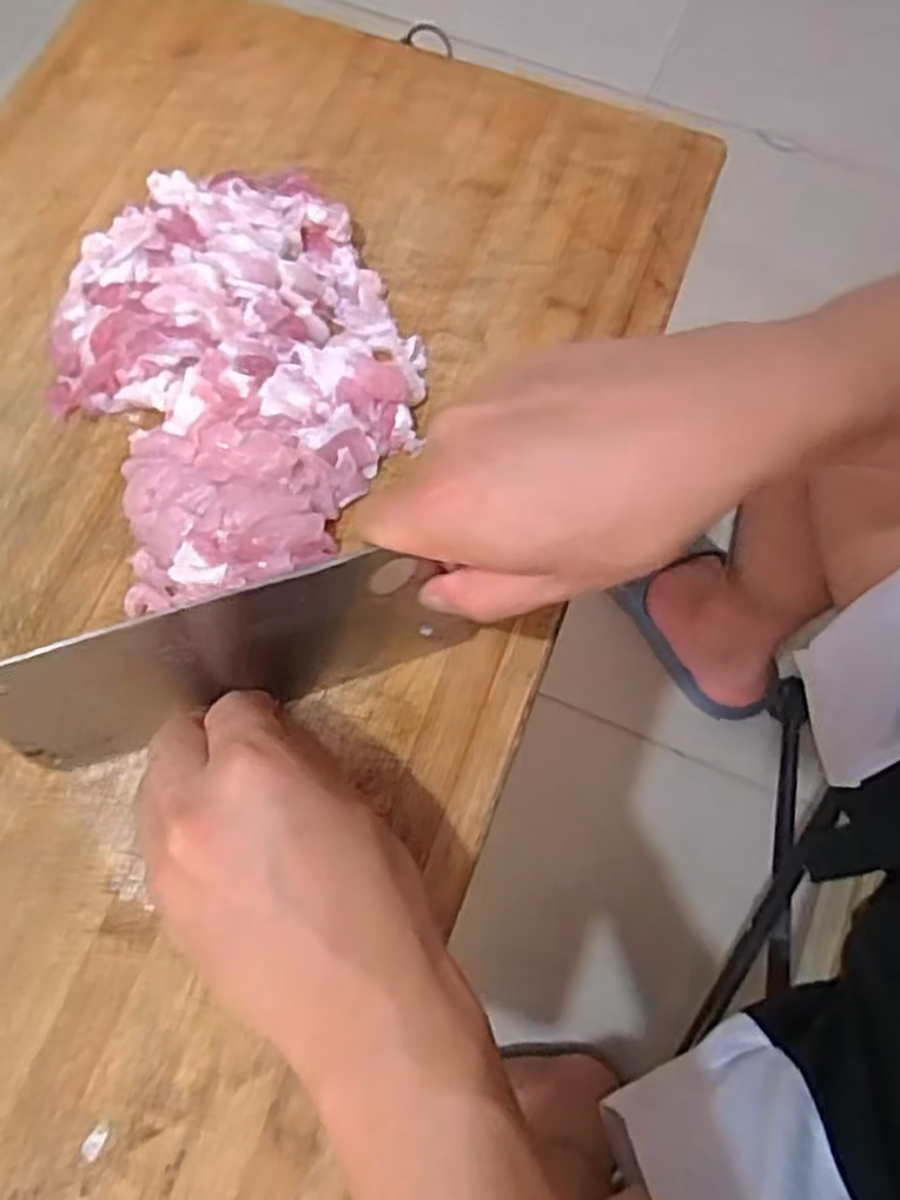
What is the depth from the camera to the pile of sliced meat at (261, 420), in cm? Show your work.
Edges: (171, 170), (168, 610)
True span across the view ~ 20.7 cm
Span in pixels = sqrt((171 - 168)**2 + (610 - 170)**2) = 440 px
Focal length ~ 850 px
Distance from the camera = focal length * true span / span in pixels = 850 * 20.7 / 440 = 40.0 cm
